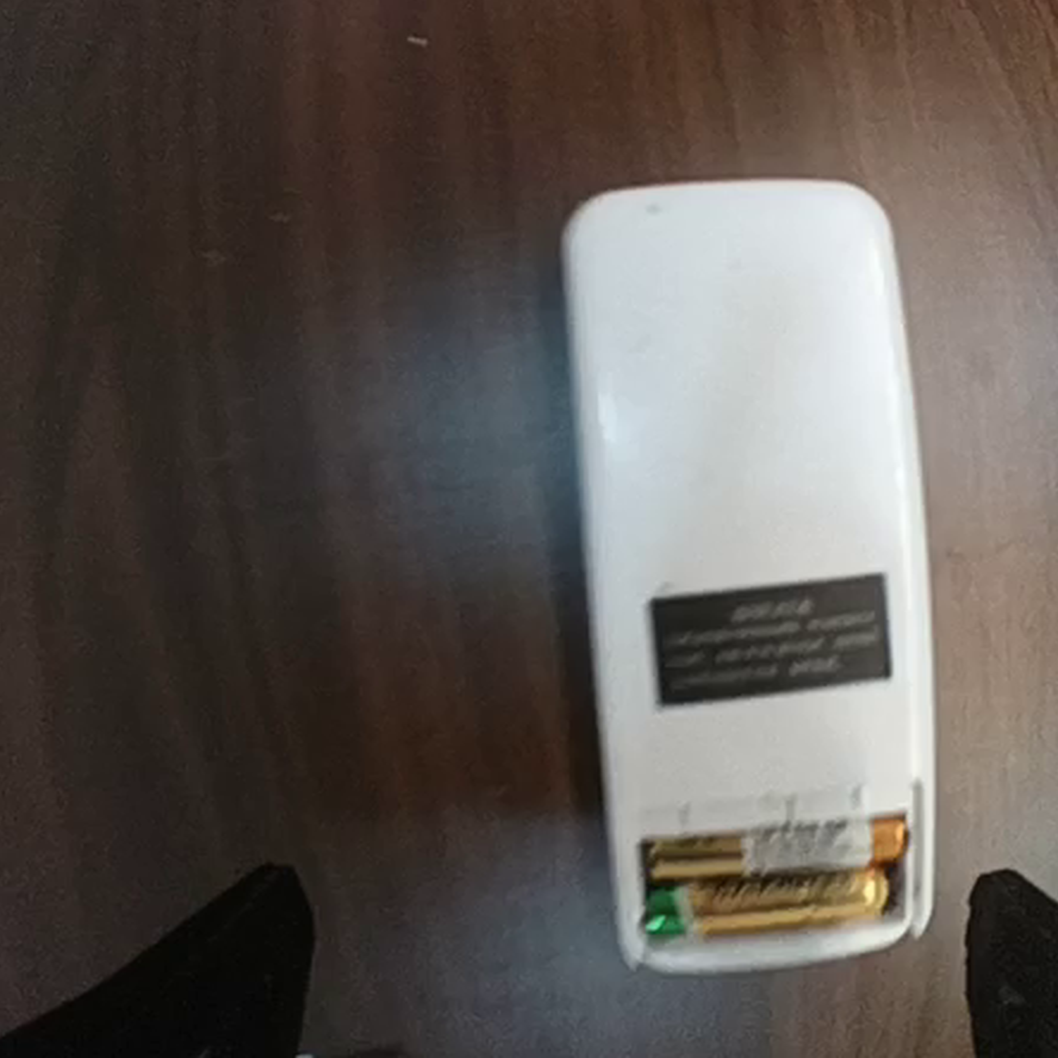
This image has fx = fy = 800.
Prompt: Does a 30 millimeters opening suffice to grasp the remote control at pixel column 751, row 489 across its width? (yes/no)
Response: No.

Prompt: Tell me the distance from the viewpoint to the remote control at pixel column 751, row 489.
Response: Its depth is about 4.4 inches.

